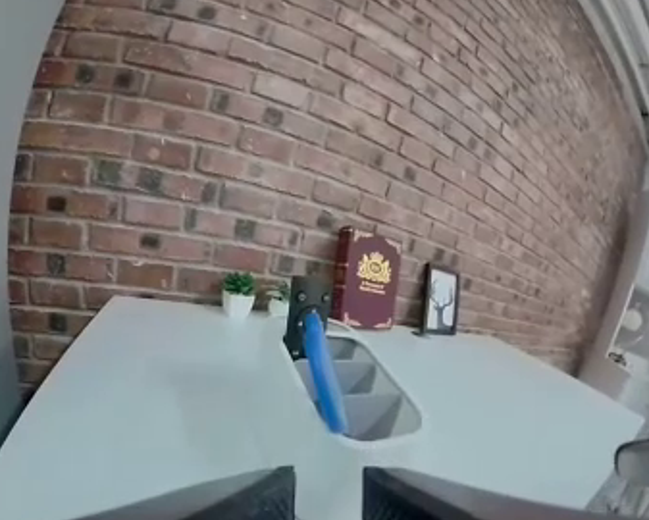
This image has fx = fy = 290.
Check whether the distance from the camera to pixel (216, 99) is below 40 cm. No.
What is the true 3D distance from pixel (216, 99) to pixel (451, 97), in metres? Close to 0.628 m.
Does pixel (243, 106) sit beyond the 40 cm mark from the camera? Yes.
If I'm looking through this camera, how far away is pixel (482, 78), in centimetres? Close to 81.5 cm.
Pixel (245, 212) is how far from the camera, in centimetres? The depth is 60.5 cm.
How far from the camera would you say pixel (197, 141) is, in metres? It's 0.543 m away.
